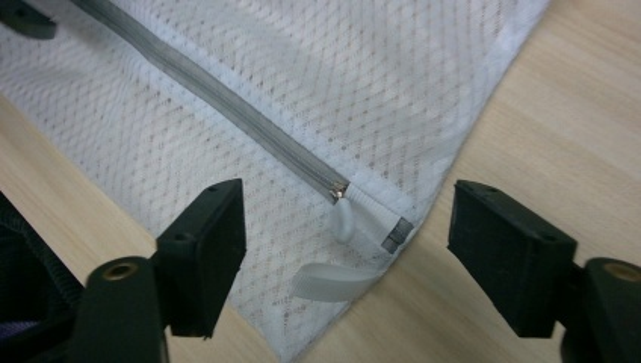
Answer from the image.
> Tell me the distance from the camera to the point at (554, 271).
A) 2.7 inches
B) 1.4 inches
A) 2.7 inches
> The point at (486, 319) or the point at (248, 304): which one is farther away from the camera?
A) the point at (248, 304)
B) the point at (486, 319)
A) the point at (248, 304)
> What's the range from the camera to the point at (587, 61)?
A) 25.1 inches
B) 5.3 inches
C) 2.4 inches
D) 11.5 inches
B) 5.3 inches
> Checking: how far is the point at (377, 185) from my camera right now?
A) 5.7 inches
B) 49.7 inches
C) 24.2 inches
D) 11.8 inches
A) 5.7 inches
